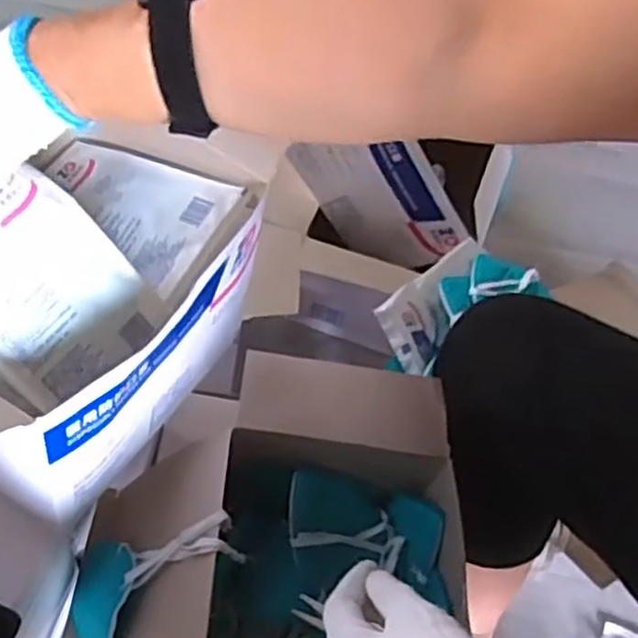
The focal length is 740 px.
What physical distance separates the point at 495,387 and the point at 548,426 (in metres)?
0.05

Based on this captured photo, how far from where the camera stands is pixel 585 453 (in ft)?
2.00

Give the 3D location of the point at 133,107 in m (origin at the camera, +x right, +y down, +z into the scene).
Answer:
(-0.098, -0.106, 0.395)

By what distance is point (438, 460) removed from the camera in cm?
65.1

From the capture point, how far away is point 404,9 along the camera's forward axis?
0.33m

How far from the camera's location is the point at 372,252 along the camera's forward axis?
1.07 m

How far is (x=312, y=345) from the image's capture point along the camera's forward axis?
1.20 meters

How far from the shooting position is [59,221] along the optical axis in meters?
0.49

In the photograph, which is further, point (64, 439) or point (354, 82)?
point (64, 439)

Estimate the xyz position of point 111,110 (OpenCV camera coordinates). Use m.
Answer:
(-0.110, -0.106, 0.398)

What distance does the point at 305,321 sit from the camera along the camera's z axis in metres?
1.18

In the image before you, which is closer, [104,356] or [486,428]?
[104,356]

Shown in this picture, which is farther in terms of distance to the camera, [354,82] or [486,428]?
[486,428]

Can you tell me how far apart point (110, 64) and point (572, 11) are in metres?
0.20

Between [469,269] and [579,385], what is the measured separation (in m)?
0.37

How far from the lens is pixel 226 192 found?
589mm

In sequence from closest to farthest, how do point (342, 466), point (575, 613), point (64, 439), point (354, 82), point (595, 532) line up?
point (354, 82), point (64, 439), point (595, 532), point (342, 466), point (575, 613)

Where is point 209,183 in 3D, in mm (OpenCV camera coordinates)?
(-87, -100, 589)

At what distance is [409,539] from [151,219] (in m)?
0.37

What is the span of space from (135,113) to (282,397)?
31.4cm

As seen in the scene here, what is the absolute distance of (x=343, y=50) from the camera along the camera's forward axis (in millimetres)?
346

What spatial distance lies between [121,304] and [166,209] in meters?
0.10

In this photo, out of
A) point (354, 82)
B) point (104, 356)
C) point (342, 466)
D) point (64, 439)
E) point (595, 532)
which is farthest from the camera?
point (342, 466)
